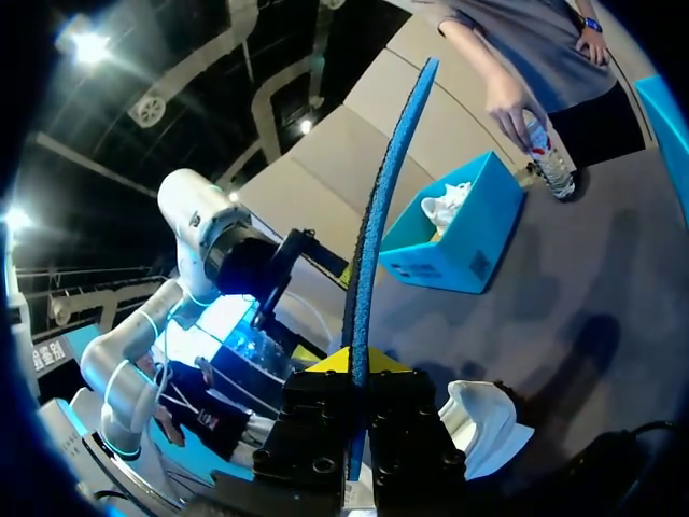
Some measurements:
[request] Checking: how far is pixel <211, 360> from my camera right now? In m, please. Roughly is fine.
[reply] The camera is 1.40 meters from pixel <211, 360>.
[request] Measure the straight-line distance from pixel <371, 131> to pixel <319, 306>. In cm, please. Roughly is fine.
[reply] ~179 centimeters
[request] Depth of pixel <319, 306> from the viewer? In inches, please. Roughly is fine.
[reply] Its depth is about 76 inches.
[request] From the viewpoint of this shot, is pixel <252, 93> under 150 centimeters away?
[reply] No
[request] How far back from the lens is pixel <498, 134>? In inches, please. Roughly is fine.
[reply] I'd estimate 62 inches.
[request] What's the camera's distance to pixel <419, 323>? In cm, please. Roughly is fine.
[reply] Looks like 50 centimeters.
